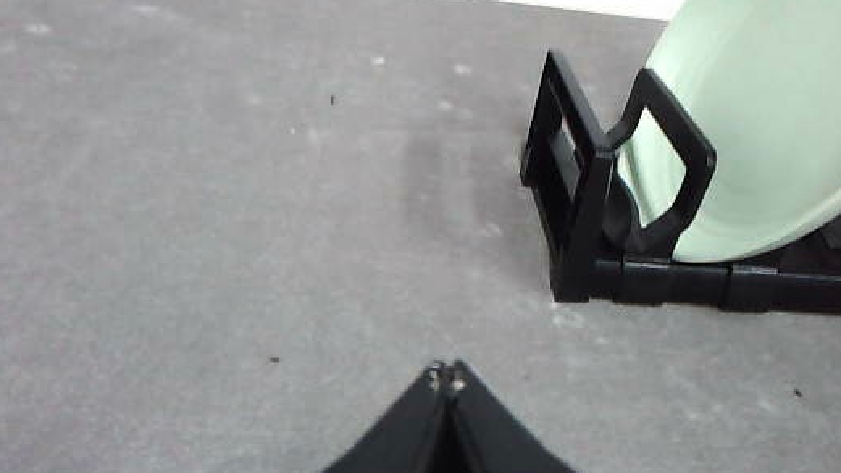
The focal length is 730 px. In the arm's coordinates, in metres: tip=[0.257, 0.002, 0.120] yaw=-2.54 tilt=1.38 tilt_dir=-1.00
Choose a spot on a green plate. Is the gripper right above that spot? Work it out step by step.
Green plate: pixel (822, 62)
Going straight down, the gripper lands: below the picture
Offset right in the picture: about 0.172 m
Offset up in the picture: about 0.230 m
Picture right, in the arm's axes = (cos(yaw), sin(yaw)) = (cos(-2.54), sin(-2.54)) = (-0.824, -0.566)
Picture up, in the arm's axes = (-sin(yaw), cos(yaw)) = (0.566, -0.824)
Move = offset right * picture right + offset up * picture up = 0.172 * (-0.824, -0.566) + 0.230 * (0.566, -0.824) = (-0.012, -0.287) m
Goal = tip + move = (0.257, 0.002) + (-0.012, -0.287) = (0.245, -0.285) m
Distance to move = sqrt((-0.012)^2 + (-0.287)^2) = 0.287 m
Lined up (within 0.02 m)? 0.287 >= 0.02, so no
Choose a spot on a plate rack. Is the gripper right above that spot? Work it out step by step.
Plate rack: pixel (580, 199)
Going straight down, the gripper lands: below the picture
Offset right in the picture: about 0.065 m
Offset up in the picture: about 0.177 m
Picture right, in the arm's axes = (cos(yaw), sin(yaw)) = (cos(-2.54), sin(-2.54)) = (-0.824, -0.566)
Picture up, in the arm's axes = (-sin(yaw), cos(yaw)) = (0.566, -0.824)
Move = offset right * picture right + offset up * picture up = 0.065 * (-0.824, -0.566) + 0.177 * (0.566, -0.824) = (0.047, -0.183) m
Goal = tip + move = (0.257, 0.002) + (0.047, -0.183) = (0.304, -0.181) m
Distance to move = sqrt(0.047^2 + (-0.183)^2) = 0.189 m
Lined up (within 0.02 m)? 0.189 >= 0.02, so no
